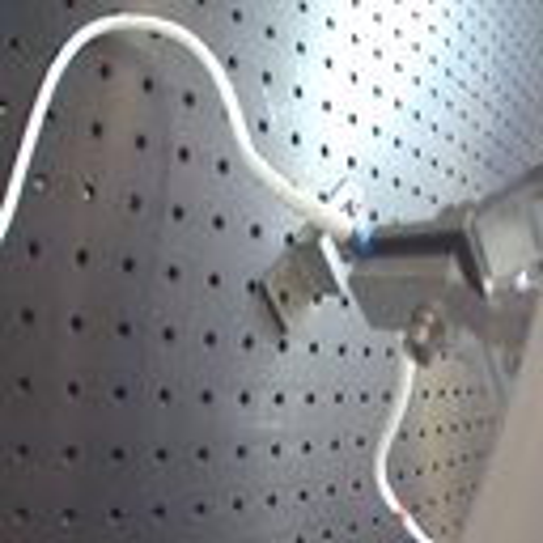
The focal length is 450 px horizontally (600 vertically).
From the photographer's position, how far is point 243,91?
257 millimetres

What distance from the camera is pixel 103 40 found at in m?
0.21

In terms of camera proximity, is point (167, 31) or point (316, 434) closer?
point (167, 31)

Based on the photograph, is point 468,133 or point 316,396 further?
point 468,133

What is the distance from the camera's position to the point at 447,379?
0.37 m

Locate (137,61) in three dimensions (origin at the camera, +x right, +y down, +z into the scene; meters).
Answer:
(-0.073, -0.085, 0.220)

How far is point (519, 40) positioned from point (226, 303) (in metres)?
0.49

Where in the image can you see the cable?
[260,167]

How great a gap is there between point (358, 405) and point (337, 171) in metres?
0.12

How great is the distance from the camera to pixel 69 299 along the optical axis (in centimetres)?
20.0

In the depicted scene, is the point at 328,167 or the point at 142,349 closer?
the point at 142,349

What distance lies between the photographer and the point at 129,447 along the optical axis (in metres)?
0.21

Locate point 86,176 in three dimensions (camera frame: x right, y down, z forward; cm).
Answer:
(-9.3, -3.7, 20.5)

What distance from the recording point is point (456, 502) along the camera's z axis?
0.38 m

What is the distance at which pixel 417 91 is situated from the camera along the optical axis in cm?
35.4

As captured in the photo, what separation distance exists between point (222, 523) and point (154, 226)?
0.437ft

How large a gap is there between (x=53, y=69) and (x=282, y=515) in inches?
9.17

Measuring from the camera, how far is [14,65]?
0.599 feet
